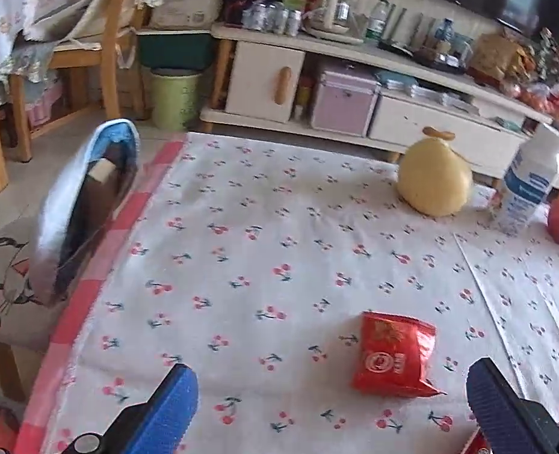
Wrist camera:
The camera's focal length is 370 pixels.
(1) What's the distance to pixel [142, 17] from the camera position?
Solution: 123.0 centimeters
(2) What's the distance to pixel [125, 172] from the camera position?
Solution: 44.9 centimeters
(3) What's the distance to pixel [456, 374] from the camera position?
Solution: 21.4 centimeters
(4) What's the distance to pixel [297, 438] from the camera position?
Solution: 17.1 centimeters
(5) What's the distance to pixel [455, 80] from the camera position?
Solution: 125.1 centimeters
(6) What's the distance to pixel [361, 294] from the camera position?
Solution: 26.4 centimeters
